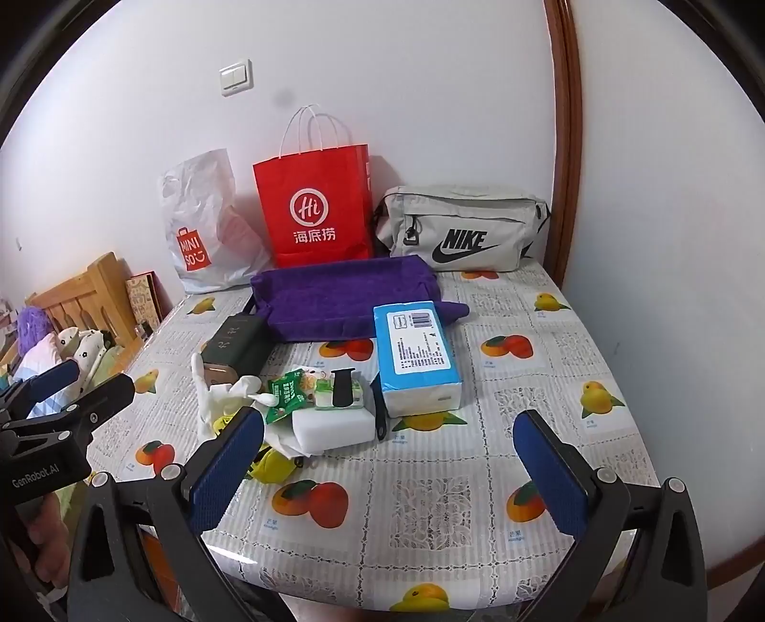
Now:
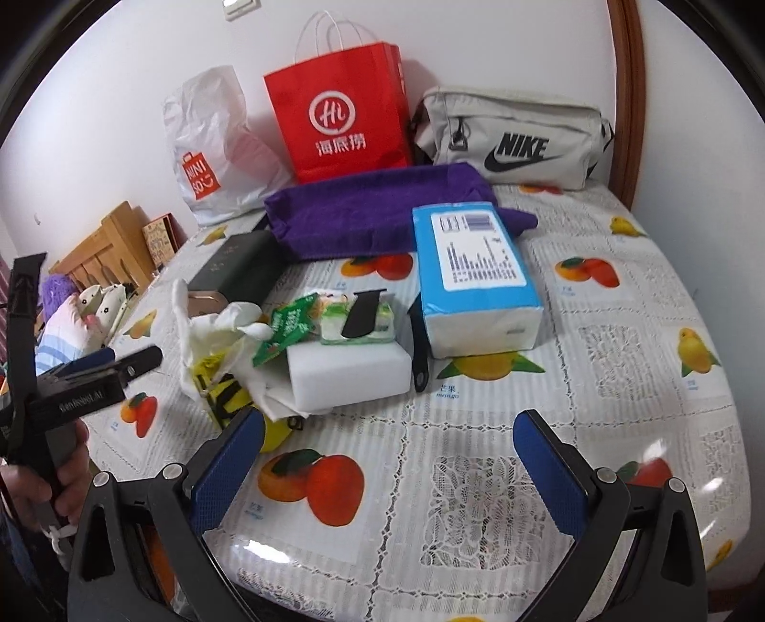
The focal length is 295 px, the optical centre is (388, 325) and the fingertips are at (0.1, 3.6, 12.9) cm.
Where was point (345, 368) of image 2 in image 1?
[332, 425]
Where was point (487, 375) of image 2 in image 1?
[426, 427]
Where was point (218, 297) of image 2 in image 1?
[229, 370]
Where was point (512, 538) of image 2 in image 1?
[449, 529]
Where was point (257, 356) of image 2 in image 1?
[268, 417]
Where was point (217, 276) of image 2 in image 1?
[225, 353]
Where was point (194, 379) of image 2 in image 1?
[215, 433]
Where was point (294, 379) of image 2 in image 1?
[297, 432]
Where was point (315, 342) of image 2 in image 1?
[310, 408]
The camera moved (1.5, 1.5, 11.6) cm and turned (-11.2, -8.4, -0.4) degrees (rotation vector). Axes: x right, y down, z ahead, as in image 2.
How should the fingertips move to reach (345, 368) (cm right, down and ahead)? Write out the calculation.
Match in image 1: (332, 425)
Lens distortion: too large to triangulate
Depth by eye ~ 18.7 cm
Right of the camera = (x - centre x) * depth / focal length = (345 - 388) * 18.7 / 295 = -2.7 cm
Down from the camera = (y - centre y) * depth / focal length = (368 - 325) * 18.7 / 295 = 2.7 cm
Offset = (right, down, depth) - fingertips = (-2.7, 2.7, 18.7) - (0.1, 3.6, 12.9) = (-2.8, -0.9, 5.8) cm
Between the fingers? no
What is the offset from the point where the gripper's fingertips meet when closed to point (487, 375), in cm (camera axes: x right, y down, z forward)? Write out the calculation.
Match in image 1: (426, 427)
Lens distortion: too large to triangulate
Depth by eye ~ 22.0 cm
Right of the camera ~ 7.8 cm
Down from the camera ~ 3.9 cm
Offset = (right, down, depth) - fingertips = (7.8, 3.9, 22.0) - (0.1, 3.6, 12.9) = (7.7, 0.3, 9.1) cm
Between the fingers? no
